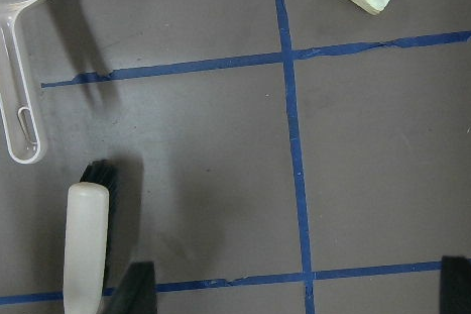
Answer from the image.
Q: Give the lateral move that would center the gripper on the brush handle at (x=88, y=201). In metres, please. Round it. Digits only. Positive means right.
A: -0.17
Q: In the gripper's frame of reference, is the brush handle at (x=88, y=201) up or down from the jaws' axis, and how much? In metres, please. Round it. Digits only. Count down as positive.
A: 0.07
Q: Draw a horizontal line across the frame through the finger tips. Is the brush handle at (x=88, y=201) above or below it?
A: above
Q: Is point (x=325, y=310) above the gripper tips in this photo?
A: no
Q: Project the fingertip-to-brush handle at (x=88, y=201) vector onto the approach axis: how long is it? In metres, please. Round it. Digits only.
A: 0.27
